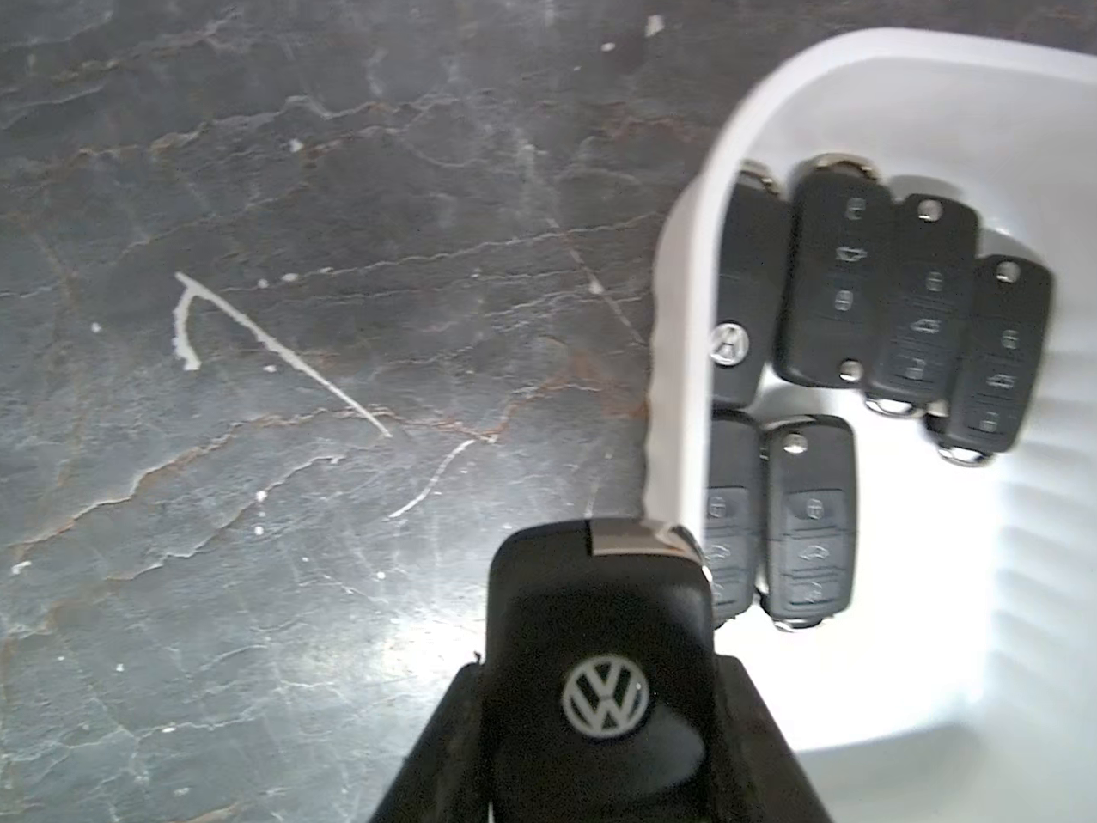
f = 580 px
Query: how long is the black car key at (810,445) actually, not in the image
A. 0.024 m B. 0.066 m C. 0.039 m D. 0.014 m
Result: B. 0.066 m
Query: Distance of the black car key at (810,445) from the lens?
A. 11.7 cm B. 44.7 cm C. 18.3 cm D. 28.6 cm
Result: C. 18.3 cm
